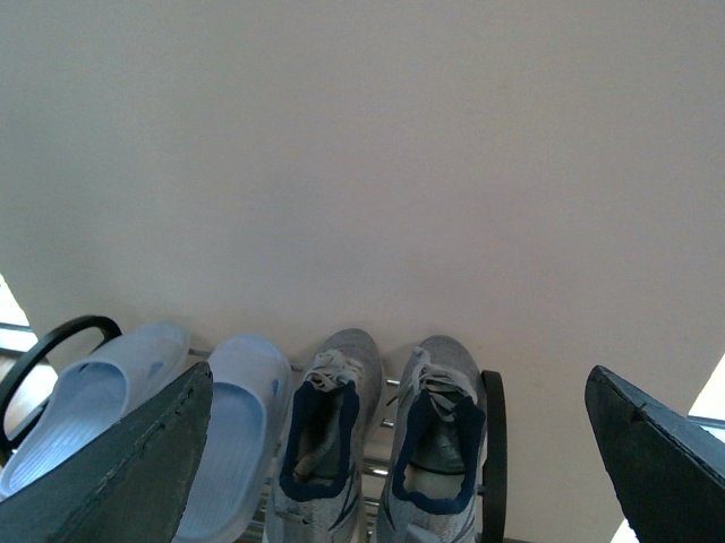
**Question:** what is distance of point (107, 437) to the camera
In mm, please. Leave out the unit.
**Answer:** 72

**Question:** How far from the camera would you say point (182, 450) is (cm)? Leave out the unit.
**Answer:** 8.4

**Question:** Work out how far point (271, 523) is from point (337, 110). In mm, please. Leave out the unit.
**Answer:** 329

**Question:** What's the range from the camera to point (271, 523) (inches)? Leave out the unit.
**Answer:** 13.0

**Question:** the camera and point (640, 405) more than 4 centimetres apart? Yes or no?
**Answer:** yes

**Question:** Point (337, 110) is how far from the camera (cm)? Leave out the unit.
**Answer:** 37.9

